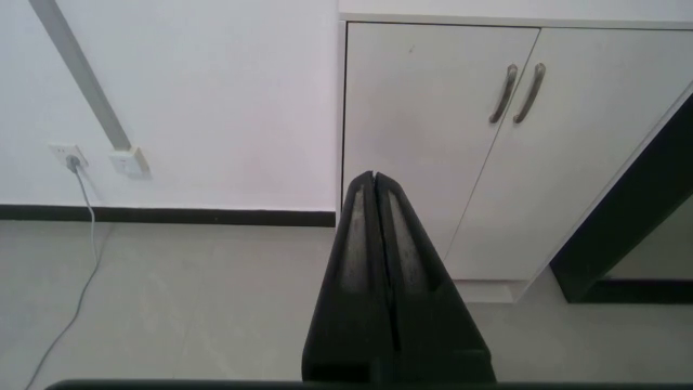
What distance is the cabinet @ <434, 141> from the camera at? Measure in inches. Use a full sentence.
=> The camera sees the cabinet @ <434, 141> at a depth of 24.3 inches.
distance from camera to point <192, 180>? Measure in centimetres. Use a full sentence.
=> From the viewpoint of this photo, point <192, 180> is 112.2 centimetres away.
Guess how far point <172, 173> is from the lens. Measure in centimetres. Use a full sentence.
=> The depth of point <172, 173> is 109.8 centimetres.
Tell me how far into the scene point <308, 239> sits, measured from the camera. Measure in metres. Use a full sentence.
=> From the viewpoint of this photo, point <308, 239> is 1.234 metres away.
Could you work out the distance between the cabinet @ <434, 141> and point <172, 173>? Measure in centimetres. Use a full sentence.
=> As the crow flies, the cabinet @ <434, 141> to point <172, 173> is 84.5 centimetres.
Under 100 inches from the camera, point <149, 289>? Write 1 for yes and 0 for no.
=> 1
